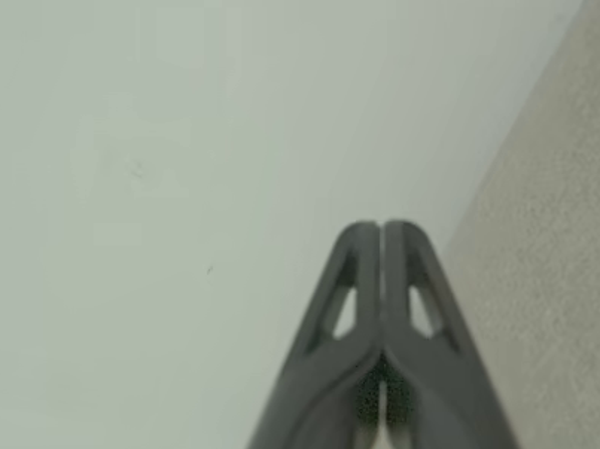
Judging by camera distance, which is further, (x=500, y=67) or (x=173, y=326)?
(x=173, y=326)

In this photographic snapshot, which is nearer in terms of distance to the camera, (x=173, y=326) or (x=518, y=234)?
(x=518, y=234)

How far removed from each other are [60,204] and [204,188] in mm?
148

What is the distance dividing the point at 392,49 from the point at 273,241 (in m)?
0.24

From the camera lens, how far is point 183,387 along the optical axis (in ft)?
2.94

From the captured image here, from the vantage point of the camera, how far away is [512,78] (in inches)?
23.58

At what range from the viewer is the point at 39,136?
27.35 inches

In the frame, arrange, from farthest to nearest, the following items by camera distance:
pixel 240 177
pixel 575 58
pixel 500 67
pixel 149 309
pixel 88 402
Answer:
1. pixel 88 402
2. pixel 149 309
3. pixel 240 177
4. pixel 500 67
5. pixel 575 58

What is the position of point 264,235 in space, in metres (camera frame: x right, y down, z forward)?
(-0.035, 0.009, 0.735)

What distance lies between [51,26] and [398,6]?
0.952 ft

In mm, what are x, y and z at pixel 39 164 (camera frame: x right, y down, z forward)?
(-245, -59, 714)

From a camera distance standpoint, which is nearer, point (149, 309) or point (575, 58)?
point (575, 58)

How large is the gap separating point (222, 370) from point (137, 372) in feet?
0.34

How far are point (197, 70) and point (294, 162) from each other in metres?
0.12

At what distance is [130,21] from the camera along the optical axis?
614 mm

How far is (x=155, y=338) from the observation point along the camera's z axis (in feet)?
2.78

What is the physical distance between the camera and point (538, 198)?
0.35 meters

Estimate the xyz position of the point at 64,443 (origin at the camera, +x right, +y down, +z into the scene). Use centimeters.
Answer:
(-30.5, 28.5, 99.0)

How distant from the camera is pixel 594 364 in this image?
0.843 feet

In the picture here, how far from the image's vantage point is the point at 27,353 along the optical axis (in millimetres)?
885

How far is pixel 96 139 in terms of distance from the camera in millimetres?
690

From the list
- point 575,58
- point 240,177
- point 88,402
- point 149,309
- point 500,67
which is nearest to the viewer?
point 575,58

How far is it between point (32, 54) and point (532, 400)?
1.719 ft
